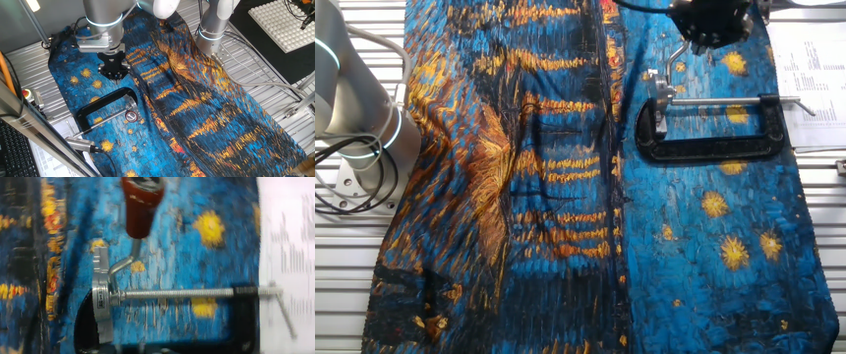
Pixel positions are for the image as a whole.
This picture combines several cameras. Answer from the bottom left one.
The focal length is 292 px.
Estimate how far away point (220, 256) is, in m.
0.499
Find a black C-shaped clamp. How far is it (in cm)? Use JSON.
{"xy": [87, 329], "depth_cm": 46.9}
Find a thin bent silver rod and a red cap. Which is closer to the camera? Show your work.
Thin bent silver rod: at (119, 266), depth ≈ 37.1 cm
Red cap: at (142, 194), depth ≈ 26.3 cm
Comparison: 26.3 < 37.1
Closer: red cap
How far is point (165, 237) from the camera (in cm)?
49.2
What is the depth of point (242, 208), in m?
0.499
